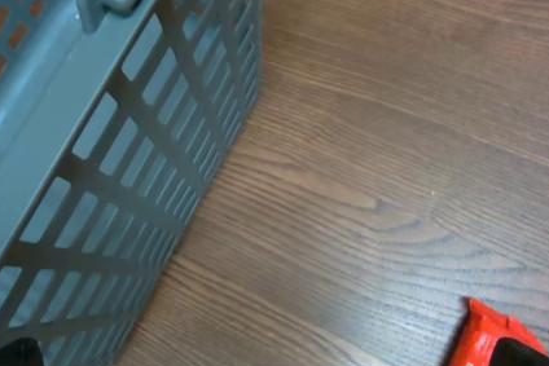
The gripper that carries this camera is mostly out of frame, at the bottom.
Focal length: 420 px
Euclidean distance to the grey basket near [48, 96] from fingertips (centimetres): 11
